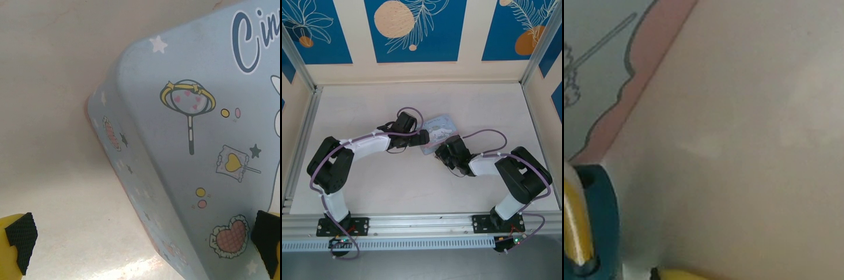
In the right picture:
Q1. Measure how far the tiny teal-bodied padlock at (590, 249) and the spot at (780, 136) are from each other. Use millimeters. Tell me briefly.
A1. Just about 31 mm.

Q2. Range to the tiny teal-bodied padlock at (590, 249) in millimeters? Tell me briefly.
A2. Around 75 mm.

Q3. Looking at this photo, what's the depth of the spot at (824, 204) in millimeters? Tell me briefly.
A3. Around 77 mm.

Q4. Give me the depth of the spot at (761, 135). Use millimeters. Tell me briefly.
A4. It's about 79 mm away.

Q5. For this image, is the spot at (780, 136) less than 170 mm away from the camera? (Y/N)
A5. Y

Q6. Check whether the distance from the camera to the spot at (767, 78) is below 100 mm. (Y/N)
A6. Y

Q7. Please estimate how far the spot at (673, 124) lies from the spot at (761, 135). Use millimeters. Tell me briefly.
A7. My estimate is 15 mm.

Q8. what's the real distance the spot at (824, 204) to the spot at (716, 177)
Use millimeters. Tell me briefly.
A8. They're about 16 mm apart.

